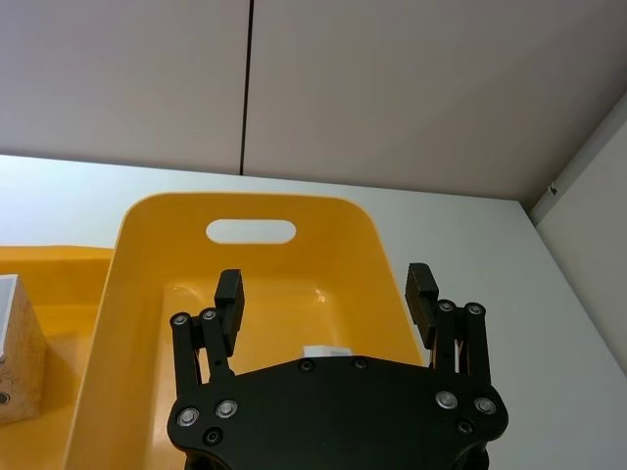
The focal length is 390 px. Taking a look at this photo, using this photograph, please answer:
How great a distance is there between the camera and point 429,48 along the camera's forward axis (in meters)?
0.399

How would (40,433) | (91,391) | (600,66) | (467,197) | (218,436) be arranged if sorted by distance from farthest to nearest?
(467,197) → (600,66) → (40,433) → (91,391) → (218,436)

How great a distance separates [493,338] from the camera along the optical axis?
44.1cm

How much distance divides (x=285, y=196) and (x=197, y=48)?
0.191m

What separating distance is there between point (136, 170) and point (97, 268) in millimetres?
198

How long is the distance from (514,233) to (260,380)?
568 mm

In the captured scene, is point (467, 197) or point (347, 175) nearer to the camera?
point (347, 175)

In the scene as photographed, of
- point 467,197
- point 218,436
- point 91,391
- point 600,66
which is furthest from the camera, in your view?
point 467,197

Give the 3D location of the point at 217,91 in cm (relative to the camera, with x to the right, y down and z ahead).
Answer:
(-10.8, -15.7, 42.5)

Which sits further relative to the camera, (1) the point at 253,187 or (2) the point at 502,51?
(1) the point at 253,187

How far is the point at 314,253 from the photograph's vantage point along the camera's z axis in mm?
388

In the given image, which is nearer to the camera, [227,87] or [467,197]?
[227,87]

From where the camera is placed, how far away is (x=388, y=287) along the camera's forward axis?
0.305m

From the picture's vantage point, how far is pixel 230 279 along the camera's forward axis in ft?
0.561

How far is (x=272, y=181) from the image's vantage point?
520mm

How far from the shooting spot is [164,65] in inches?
15.61

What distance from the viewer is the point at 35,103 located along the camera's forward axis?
41.6cm

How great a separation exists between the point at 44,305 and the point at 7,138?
9.55 inches

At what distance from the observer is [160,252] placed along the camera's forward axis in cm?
34.2

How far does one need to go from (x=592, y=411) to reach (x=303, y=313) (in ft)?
1.083

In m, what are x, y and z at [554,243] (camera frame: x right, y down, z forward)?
(0.366, 0.015, 0.583)

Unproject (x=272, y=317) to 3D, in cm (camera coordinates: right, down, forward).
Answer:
(-4.2, 8.4, 38.4)

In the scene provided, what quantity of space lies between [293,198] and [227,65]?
0.178 m
